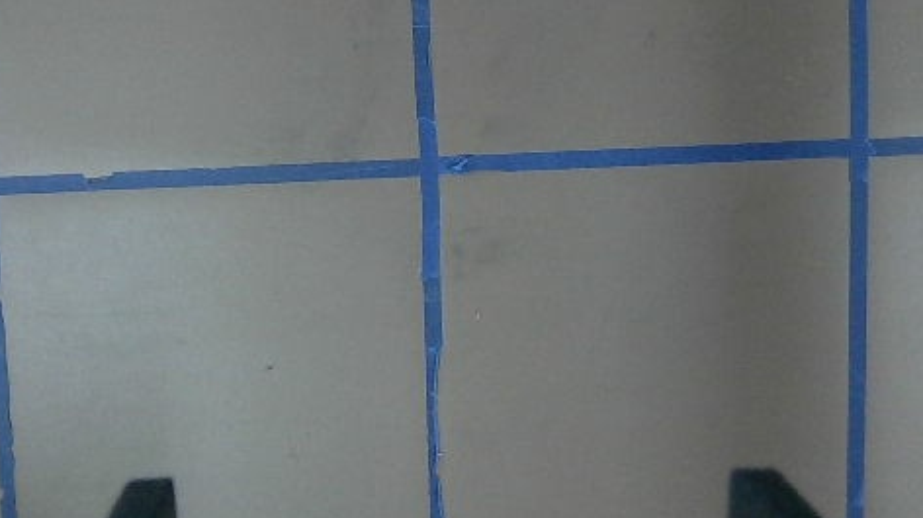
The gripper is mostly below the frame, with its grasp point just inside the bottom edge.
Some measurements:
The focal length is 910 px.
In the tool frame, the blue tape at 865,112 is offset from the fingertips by 251 millimetres to the right, 53 millimetres up and 347 millimetres forward.
